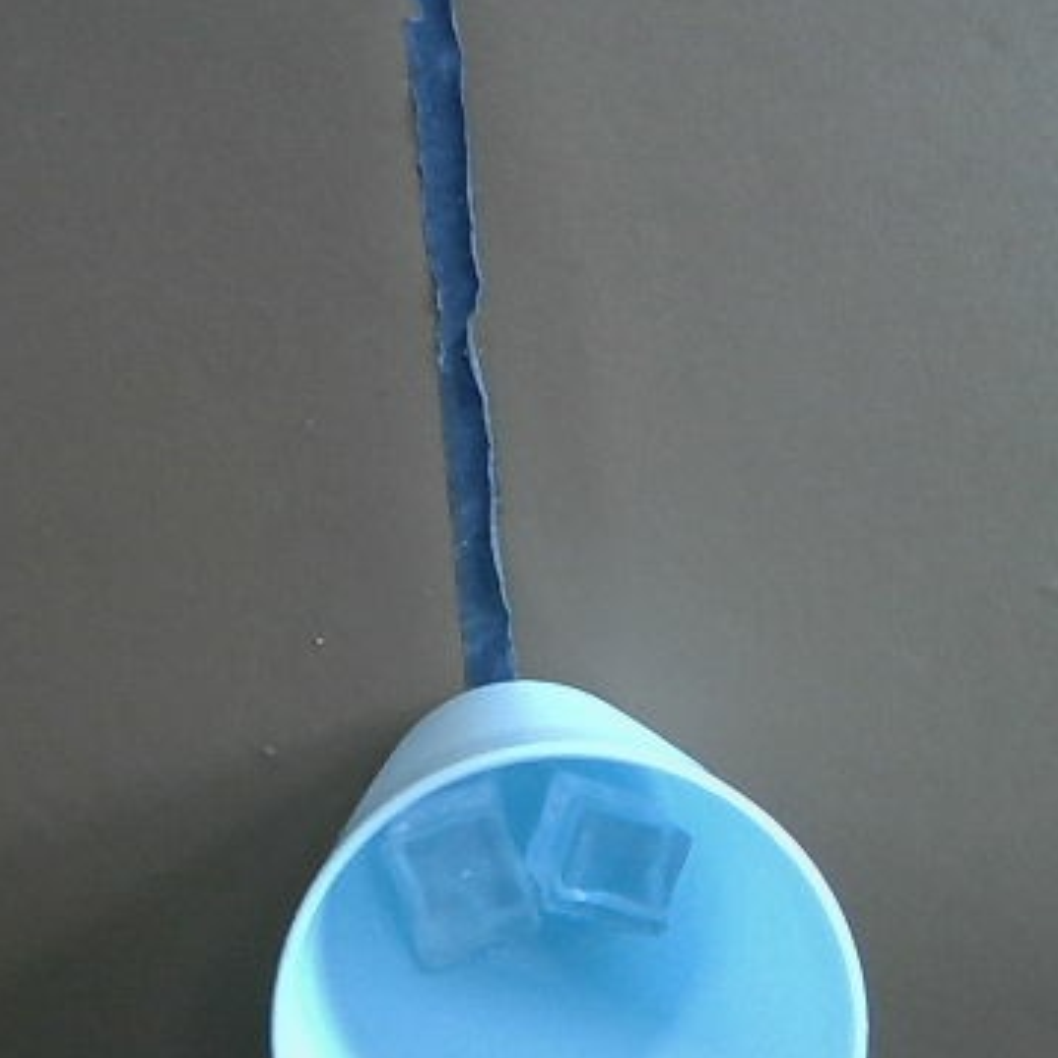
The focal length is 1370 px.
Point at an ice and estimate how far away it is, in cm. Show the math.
Location: (459, 867)
Edges: (398, 894), (519, 853)
Span in pixels = sqrt((519 - 398)^2 + (894 - 853)^2) = 128 px
True span ≈ 2.3 cm
Distance = focal length * true span / span in pixels = 1370 * 2.3 / 128 = 24.6 cm
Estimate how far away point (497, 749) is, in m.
0.177
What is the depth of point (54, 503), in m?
0.257
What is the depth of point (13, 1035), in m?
0.266
